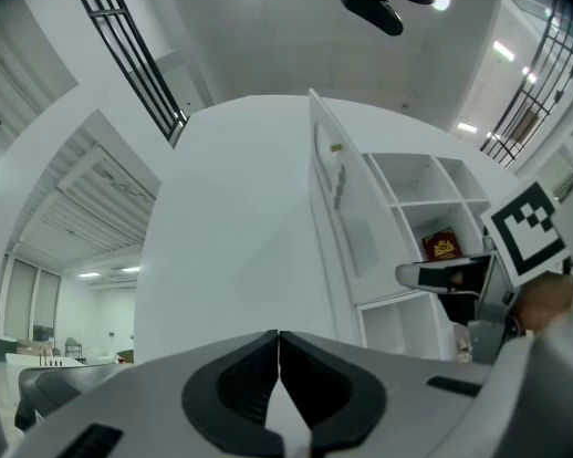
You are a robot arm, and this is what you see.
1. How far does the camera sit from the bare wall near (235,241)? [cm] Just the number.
86.9
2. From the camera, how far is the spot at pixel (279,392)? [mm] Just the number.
488
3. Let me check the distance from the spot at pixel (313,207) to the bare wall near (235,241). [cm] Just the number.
46.1
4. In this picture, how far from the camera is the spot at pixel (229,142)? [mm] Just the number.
1361
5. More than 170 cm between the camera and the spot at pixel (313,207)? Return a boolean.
false
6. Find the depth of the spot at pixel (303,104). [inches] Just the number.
63.3
